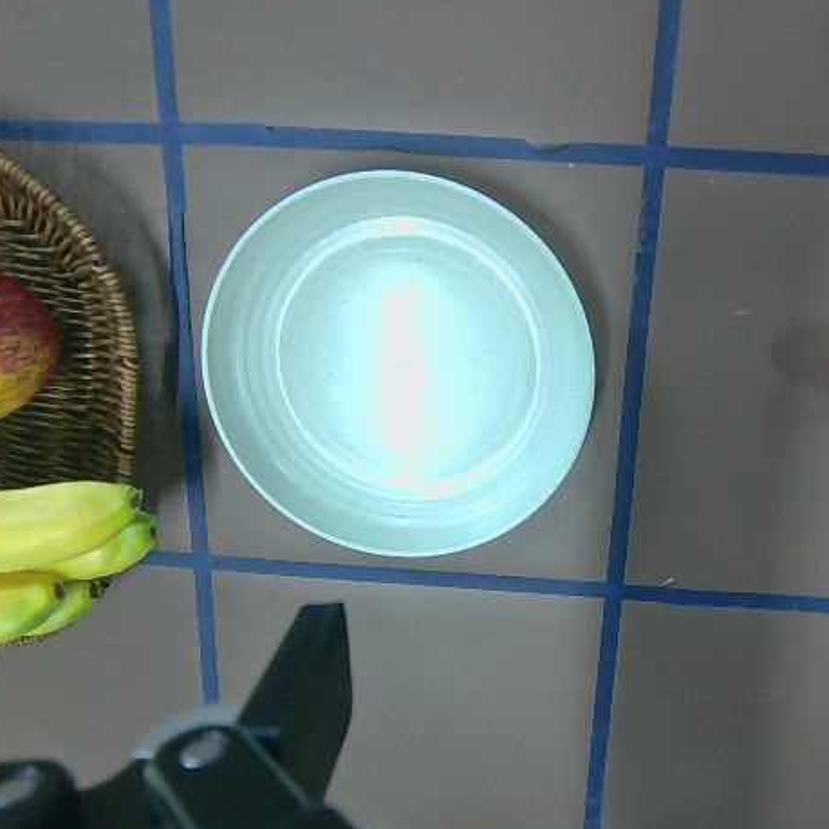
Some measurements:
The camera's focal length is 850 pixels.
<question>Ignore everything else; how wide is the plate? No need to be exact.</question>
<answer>19 centimetres</answer>
